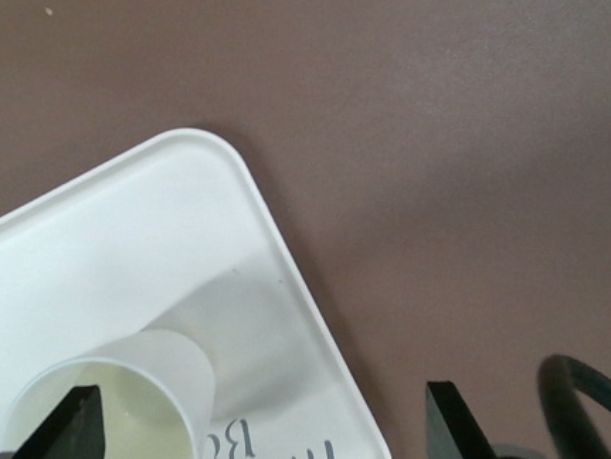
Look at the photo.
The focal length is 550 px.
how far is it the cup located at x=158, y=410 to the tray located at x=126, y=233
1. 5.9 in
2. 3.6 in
2.
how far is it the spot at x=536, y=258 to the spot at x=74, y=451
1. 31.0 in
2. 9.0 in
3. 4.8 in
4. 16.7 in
2.
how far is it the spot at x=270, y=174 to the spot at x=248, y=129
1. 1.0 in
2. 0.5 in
1.
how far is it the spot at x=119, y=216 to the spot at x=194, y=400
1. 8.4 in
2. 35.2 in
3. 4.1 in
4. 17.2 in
3.
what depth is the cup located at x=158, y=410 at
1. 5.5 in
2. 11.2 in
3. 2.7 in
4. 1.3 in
2.
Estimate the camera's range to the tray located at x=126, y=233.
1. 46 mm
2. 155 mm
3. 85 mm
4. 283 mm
4.
